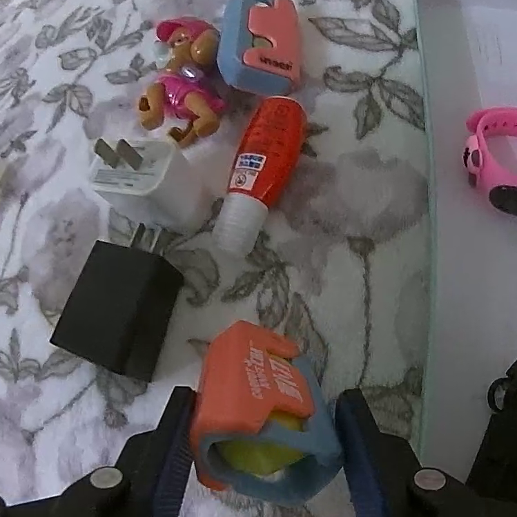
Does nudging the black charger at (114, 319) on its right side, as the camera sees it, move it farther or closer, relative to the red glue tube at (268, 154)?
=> farther
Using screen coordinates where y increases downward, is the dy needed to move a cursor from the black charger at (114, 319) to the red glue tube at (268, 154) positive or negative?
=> negative
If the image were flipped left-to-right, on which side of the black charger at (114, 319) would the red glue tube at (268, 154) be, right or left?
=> left
